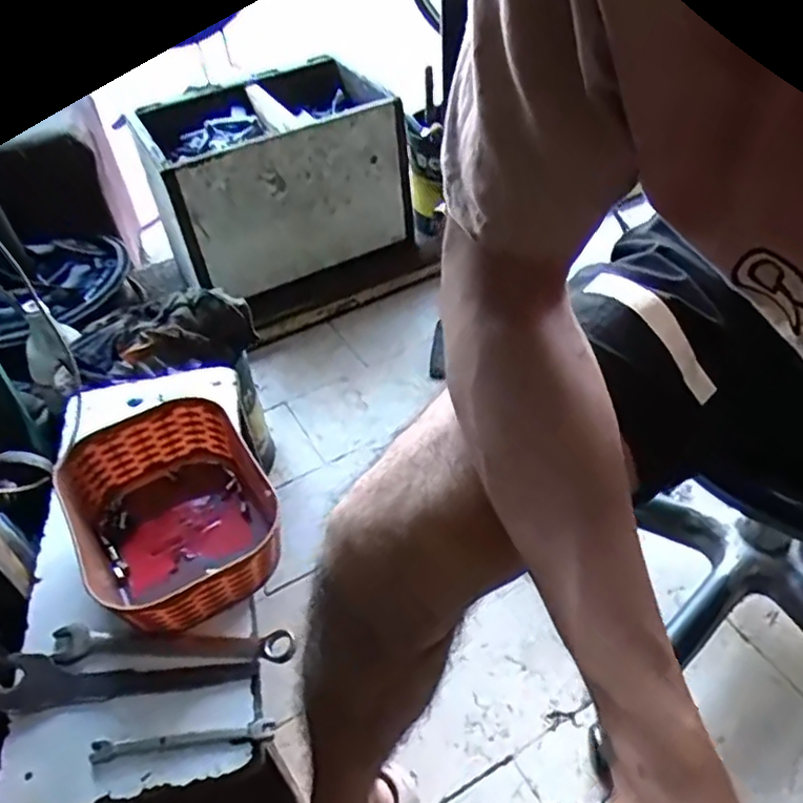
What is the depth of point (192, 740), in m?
0.514
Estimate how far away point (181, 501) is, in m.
0.589
